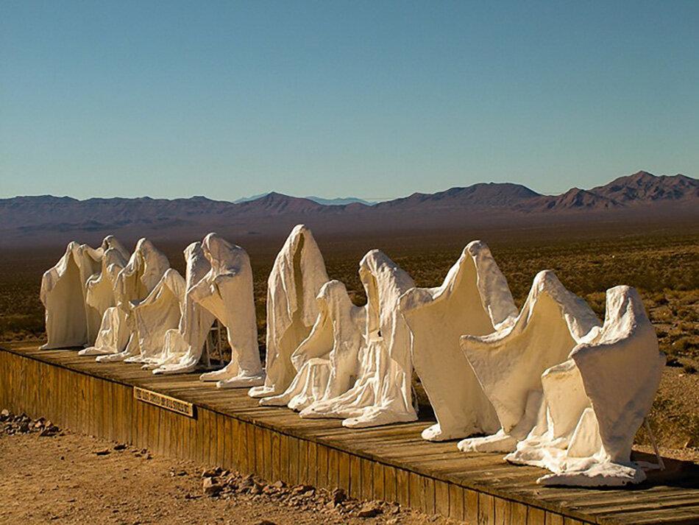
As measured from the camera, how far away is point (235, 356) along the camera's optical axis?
12883mm

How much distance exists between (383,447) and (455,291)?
150 cm

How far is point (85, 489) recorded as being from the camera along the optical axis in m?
11.2

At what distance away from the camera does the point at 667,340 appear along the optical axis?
1955 centimetres

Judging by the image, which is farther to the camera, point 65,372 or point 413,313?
point 65,372

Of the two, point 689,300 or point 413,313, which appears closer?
point 413,313

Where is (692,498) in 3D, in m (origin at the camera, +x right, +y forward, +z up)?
(2.25, 7.43, -1.55)

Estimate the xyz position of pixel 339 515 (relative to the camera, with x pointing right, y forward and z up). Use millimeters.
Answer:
(-79, 8992, -2016)

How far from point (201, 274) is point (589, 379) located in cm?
665

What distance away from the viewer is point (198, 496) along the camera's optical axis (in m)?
10.4

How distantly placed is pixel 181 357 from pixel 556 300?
6.67m

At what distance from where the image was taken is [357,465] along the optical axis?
9.23m

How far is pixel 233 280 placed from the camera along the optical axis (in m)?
12.6

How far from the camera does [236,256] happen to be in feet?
42.1

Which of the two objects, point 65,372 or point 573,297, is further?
point 65,372

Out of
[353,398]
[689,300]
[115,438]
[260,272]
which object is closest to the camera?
[353,398]

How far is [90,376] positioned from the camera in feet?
46.2

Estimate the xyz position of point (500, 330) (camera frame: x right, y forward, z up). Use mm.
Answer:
(1222, 9125, -547)

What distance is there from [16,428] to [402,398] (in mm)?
6874

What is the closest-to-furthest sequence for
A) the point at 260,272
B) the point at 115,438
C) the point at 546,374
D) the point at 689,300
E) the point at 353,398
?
the point at 546,374 → the point at 353,398 → the point at 115,438 → the point at 689,300 → the point at 260,272

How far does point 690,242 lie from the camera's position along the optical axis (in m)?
62.1

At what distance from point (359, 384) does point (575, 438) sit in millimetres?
3291

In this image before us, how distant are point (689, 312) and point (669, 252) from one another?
28.7 metres
